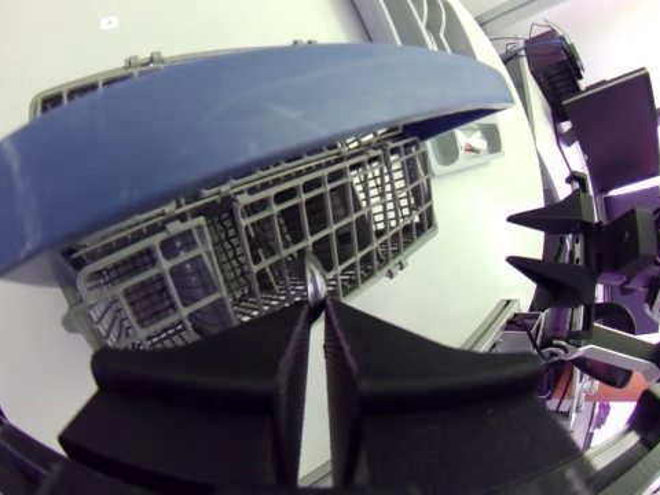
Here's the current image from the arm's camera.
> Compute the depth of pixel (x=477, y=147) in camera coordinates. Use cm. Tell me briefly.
Measured from the camera, pixel (x=477, y=147) is 51.2 centimeters away.
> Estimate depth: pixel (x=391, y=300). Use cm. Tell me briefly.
The camera sees pixel (x=391, y=300) at a depth of 35.6 centimeters.
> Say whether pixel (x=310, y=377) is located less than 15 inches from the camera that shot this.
Yes.
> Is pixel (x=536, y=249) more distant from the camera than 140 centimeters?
No.
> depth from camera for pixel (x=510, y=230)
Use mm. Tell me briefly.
In this image, the depth of pixel (x=510, y=230) is roughly 576 millimeters.
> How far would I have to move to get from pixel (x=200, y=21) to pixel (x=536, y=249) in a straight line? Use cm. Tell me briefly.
Between pixel (x=200, y=21) and pixel (x=536, y=249), the distance is 83.6 centimeters.
